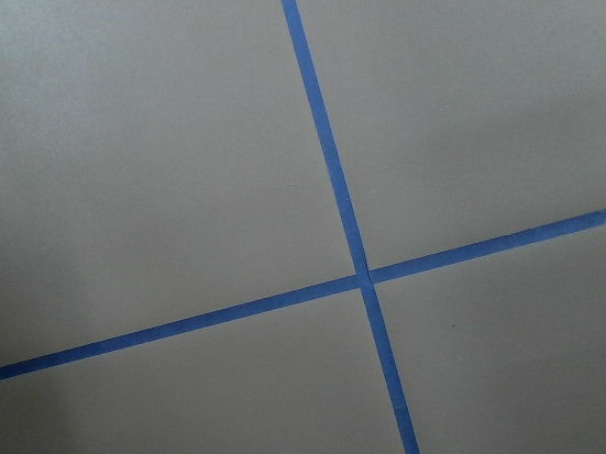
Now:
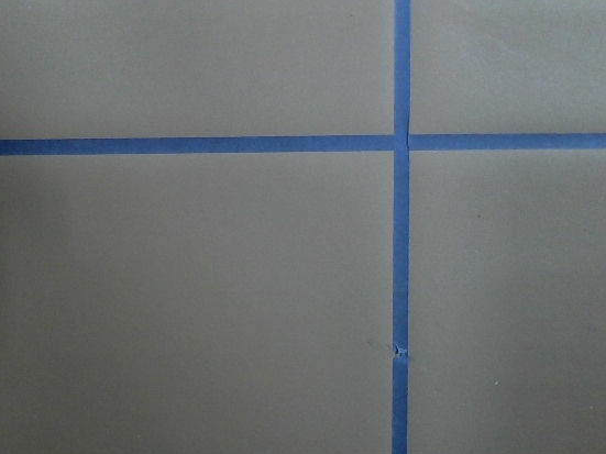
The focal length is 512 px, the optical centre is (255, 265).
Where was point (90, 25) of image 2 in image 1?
[91, 250]
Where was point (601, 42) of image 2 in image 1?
[524, 143]
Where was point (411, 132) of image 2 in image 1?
[371, 268]
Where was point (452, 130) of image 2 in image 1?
[407, 257]
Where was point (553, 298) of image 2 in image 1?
[547, 384]
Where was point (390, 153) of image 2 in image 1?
[358, 290]
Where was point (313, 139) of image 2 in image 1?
[288, 294]
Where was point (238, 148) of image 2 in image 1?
[228, 318]
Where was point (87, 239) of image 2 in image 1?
[129, 418]
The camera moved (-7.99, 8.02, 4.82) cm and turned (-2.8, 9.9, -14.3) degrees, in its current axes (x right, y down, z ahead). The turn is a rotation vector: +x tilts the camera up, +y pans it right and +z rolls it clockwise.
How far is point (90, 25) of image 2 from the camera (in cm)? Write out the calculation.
Match in image 1: (91, 250)
Lens distortion: small
With the camera's turn undone = (91, 250) rotated by (2.8, -9.9, 14.3) degrees = (0, 168)
Shift in y = 168 - 25 = 143 px
Pixels from centre = 168 - 265 = -97 px
Depth = (focal length × move down - pixels from centre × move ahead) / shift = (512 × 8.02 - (-97) × 4.82) / 143 = (4106.24 - (-467.54)) / 143 = 4573.78 / 143 = 32.0 cm
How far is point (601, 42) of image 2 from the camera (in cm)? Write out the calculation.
Match in image 1: (524, 143)
Lens distortion: small
With the camera's turn undone = (524, 143) rotated by (2.8, -9.9, 14.3) degrees = (445, 182)
Shift in x = 445 - 601 = -156 px
Pixels from centre = 445 - 255 = 190 px
Depth = (focal length × move right - pixels from centre × move ahead) / shift = (512 × (-7.99) - 190 × 4.82) / (-156) = (-4090.88 - 915.8) / (-156) = -5006.68 / (-156) = 32.1 cm
